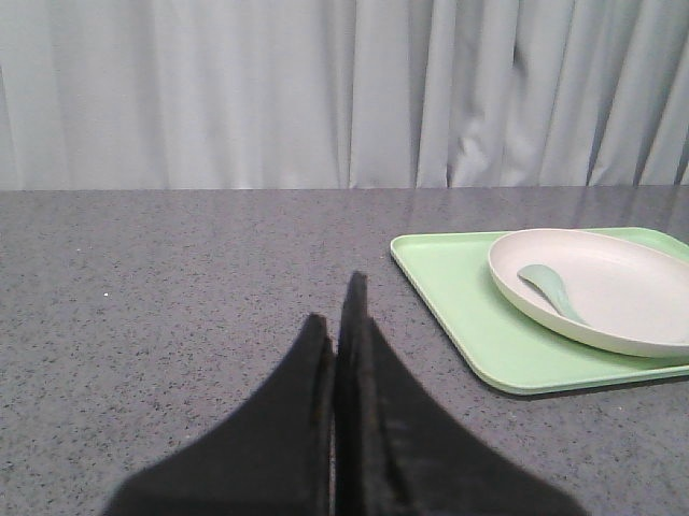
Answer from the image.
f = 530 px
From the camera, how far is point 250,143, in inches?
It's about 29.3 in away.
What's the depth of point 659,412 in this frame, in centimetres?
Roughly 39.3 cm.
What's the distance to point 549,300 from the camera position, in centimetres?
Depth: 51.3 cm.
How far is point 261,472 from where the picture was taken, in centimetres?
Approximately 6.1 cm.
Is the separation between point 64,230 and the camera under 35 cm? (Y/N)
N
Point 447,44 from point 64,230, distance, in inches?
Around 21.5 in, point to point.
